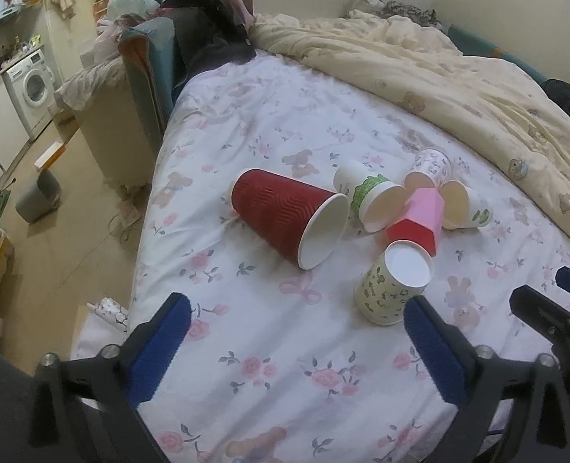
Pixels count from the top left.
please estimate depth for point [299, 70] Its depth is about 657 mm.
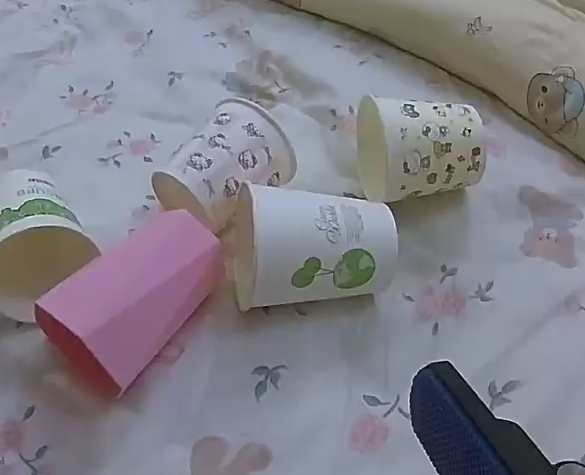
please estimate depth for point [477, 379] Its depth is about 264 mm.
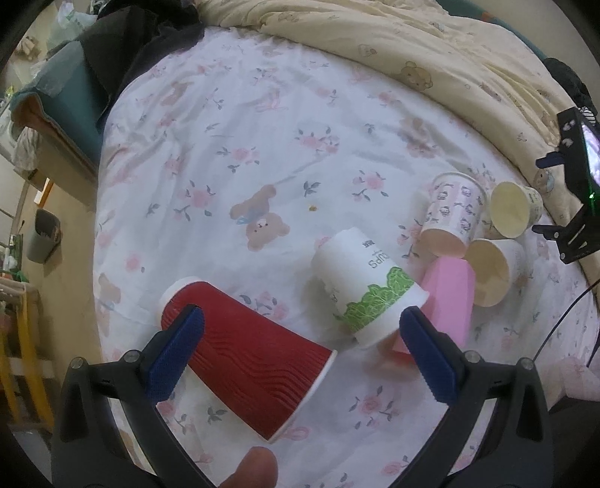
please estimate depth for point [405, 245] Its depth is about 225 mm.
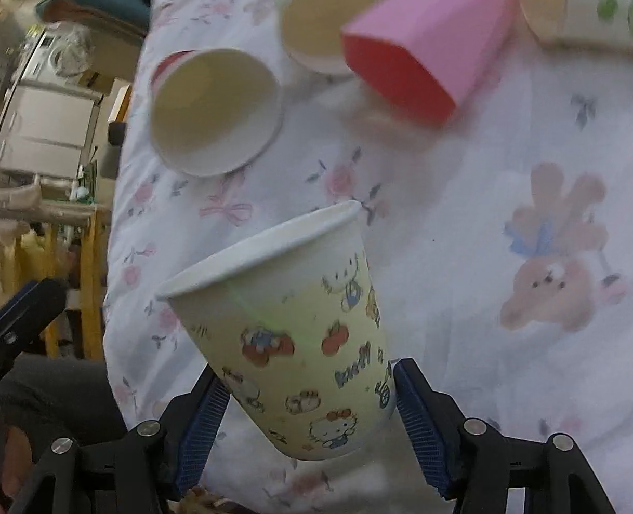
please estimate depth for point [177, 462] Its depth is about 60 mm.
